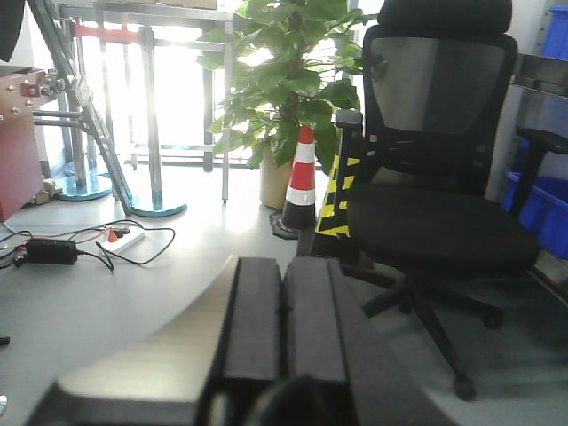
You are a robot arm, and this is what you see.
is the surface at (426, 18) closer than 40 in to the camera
no
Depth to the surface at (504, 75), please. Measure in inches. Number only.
54.4
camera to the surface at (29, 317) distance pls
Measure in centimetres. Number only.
137.9
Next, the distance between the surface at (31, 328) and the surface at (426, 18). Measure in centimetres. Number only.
153.4
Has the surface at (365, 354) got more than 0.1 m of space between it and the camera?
no
